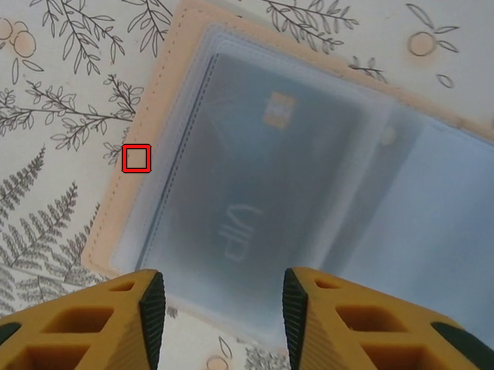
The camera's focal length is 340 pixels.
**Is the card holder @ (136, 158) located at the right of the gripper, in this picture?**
no

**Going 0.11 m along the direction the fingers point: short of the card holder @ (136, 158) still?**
no

